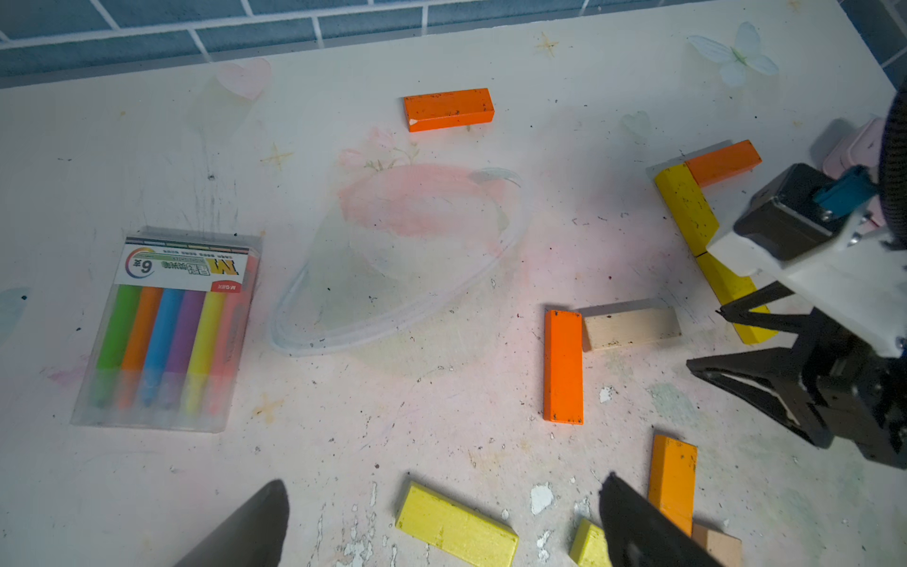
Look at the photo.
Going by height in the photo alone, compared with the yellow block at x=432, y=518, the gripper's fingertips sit higher.
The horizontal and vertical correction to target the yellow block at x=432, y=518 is 0.9cm left and 15.3cm down.
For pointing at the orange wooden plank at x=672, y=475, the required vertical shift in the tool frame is down.
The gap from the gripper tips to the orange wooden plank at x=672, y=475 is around 25.8cm.
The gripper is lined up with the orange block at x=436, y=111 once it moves 0.9cm left and 10.2cm up.
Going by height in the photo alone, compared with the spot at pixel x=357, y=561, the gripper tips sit higher.
